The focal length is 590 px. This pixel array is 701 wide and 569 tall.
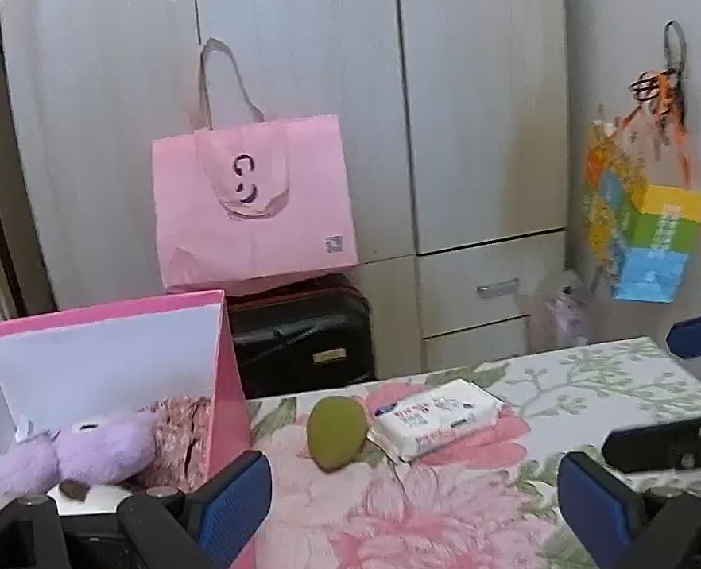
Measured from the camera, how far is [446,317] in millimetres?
1235

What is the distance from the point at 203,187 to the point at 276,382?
0.33 metres

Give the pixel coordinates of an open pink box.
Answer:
[231,389]

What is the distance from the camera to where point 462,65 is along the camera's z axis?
1047 millimetres

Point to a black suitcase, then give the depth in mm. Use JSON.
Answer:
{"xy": [300, 341], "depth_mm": 911}

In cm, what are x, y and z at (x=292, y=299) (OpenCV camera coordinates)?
(-9.4, 2.4, 96.5)

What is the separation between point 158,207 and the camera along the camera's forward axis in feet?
3.01

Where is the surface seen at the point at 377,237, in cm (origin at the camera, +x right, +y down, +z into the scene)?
(5.0, -9.1, 113.4)

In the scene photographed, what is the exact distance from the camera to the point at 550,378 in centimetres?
46.4

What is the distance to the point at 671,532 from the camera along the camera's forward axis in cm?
7.5

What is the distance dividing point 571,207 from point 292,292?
2.067ft

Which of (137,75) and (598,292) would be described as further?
(598,292)

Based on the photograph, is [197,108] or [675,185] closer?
[675,185]

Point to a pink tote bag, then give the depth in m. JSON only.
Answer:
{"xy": [251, 199], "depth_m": 0.935}

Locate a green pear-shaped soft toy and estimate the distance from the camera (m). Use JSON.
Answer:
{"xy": [335, 433], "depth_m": 0.384}

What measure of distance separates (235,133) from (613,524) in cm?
92.6

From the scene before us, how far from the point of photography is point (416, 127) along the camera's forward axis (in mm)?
1072

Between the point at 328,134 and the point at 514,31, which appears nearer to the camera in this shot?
the point at 328,134

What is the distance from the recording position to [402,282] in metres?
1.18

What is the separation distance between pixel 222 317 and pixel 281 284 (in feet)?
1.92

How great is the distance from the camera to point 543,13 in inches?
40.98

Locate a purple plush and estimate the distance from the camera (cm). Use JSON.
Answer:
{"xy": [84, 455], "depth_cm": 28.9}

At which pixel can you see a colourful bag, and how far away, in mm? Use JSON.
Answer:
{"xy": [649, 229], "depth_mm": 766}
